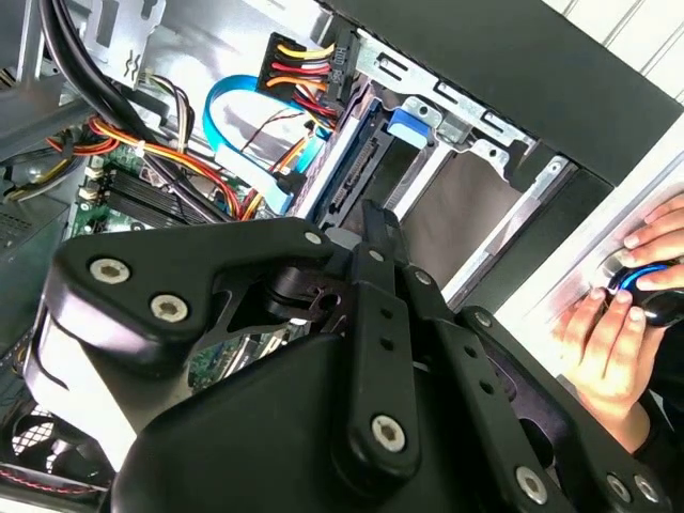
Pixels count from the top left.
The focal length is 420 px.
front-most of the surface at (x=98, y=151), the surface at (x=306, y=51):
the surface at (x=306, y=51)
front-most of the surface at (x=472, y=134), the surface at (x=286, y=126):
the surface at (x=472, y=134)
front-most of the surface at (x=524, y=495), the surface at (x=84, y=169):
the surface at (x=524, y=495)
